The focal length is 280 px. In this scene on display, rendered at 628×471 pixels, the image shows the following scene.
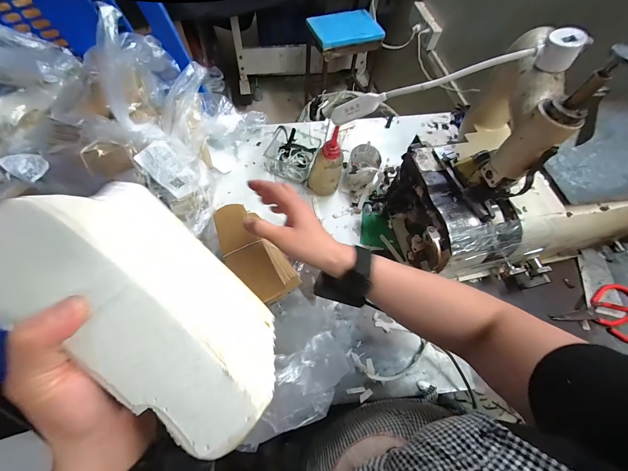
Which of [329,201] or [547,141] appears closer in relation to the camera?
[547,141]

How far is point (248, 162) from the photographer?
61.9 cm

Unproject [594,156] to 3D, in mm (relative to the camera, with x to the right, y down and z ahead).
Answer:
(497, -141, 490)

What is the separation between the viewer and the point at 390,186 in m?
0.58

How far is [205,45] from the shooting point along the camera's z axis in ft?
5.27

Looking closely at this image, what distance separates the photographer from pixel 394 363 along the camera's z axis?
0.46 metres

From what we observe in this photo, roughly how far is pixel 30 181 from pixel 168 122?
0.760 ft

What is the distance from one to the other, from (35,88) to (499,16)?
62.57 inches

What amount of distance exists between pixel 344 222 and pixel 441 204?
19.2cm

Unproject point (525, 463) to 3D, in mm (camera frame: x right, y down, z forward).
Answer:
(131, 140, 170)

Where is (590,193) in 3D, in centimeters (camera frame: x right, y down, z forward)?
(45.5, -6.9, 45.6)

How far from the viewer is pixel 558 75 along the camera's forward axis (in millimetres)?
353

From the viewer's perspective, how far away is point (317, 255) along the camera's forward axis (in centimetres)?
31.0

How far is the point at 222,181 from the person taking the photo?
1.946ft

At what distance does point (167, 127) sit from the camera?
49.9 cm

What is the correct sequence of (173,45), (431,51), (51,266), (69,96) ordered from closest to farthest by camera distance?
(51,266) < (69,96) < (173,45) < (431,51)

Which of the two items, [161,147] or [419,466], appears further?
[161,147]

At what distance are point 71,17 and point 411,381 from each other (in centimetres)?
87.4

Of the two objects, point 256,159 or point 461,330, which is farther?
point 256,159

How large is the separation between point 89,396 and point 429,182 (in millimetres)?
474

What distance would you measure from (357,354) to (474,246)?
254 mm

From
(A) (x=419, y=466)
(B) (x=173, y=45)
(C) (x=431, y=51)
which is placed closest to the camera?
(A) (x=419, y=466)

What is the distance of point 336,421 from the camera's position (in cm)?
41.7
